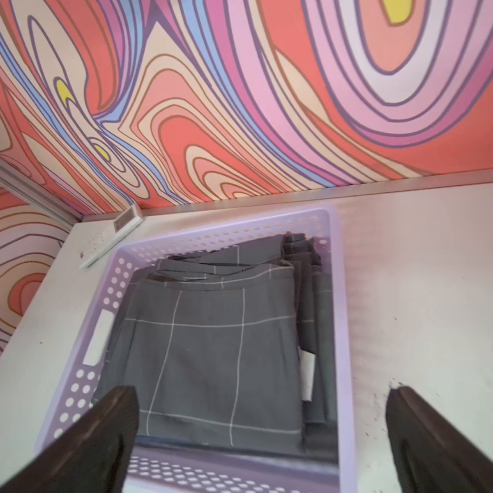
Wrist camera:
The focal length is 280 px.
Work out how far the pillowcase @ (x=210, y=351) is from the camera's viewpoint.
31.7 cm
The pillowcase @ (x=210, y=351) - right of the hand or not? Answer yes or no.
no
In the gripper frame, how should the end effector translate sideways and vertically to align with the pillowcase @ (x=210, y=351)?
left 6.9 cm, down 15.4 cm
